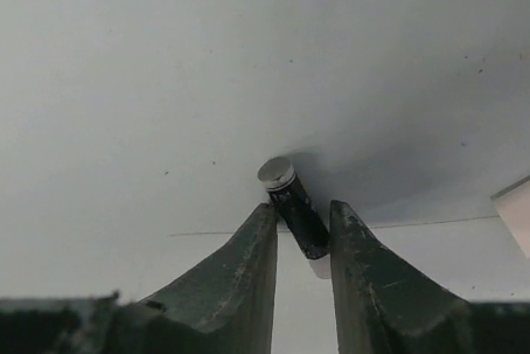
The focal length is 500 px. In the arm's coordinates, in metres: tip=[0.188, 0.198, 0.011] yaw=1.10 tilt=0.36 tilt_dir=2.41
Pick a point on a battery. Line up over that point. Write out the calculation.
Battery: at (277, 173)
Where the gripper would land: (302, 209)
Error right in the image ~ -0.007 m
Error up in the image ~ 0.016 m
Image right, in the arm's axes = (cos(yaw), sin(yaw)) = (cos(1.10), sin(1.10)) = (0.454, 0.891)
Image up, in the arm's axes = (-sin(yaw), cos(yaw)) = (-0.891, 0.454)
Move = error right * image right + error up * image up = -0.007 * (0.454, 0.891) + 0.016 * (-0.891, 0.454) = (-0.017, 0.001) m
Goal = tip + move = (0.188, 0.198) + (-0.017, 0.001) = (0.171, 0.199) m
Length of the move = sqrt((-0.017)**2 + 0.001**2) = 0.017 m
Lined up already (within 0.02 m)? 0.017 < 0.02, so yes
